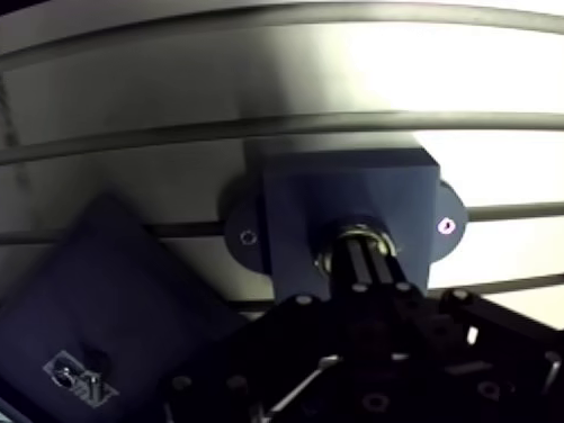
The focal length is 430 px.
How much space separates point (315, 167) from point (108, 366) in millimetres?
185

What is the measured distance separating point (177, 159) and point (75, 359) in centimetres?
16.2

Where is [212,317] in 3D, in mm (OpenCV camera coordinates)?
(-36, 55, 217)

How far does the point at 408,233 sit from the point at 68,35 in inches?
7.06

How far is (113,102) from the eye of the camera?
186mm

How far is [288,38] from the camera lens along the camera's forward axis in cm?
17.3

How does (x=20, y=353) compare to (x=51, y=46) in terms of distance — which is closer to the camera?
(x=51, y=46)

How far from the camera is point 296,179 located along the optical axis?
0.569ft

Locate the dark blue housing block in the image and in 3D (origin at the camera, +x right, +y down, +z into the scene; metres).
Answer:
(305, 197), at (0.010, -0.006, 0.176)

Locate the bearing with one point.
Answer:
[341,234]

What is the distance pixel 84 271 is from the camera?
22.4 cm

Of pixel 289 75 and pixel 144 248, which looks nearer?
pixel 289 75

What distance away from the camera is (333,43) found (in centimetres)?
17.4

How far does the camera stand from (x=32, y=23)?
16.6 centimetres

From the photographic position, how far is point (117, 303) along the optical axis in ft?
0.763

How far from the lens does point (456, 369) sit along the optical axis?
0.292 feet

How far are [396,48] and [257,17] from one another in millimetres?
62

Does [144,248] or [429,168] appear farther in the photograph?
[144,248]

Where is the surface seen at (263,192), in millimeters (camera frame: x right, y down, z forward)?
(-8, -8, 192)
